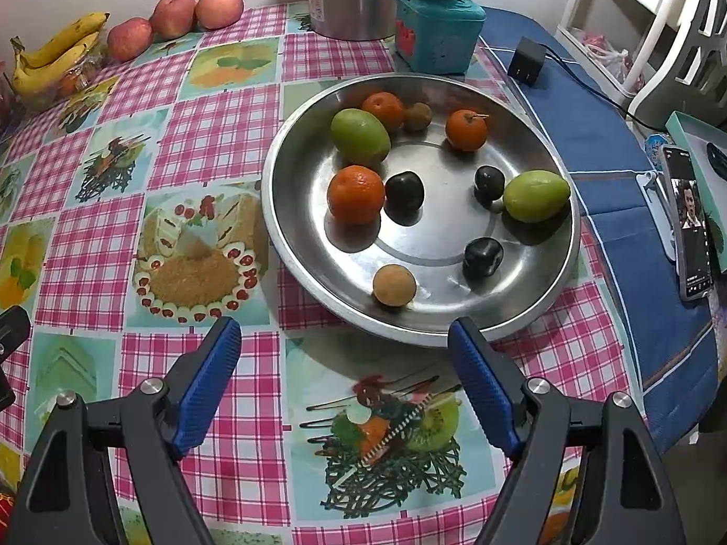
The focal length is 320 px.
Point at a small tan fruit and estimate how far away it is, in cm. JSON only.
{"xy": [394, 285], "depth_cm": 18.5}
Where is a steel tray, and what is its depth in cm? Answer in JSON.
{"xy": [290, 237], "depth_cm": 19.8}
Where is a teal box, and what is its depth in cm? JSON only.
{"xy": [438, 33], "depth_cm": 26.0}
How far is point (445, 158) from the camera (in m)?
0.26
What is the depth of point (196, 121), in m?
0.29
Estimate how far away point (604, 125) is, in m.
0.29
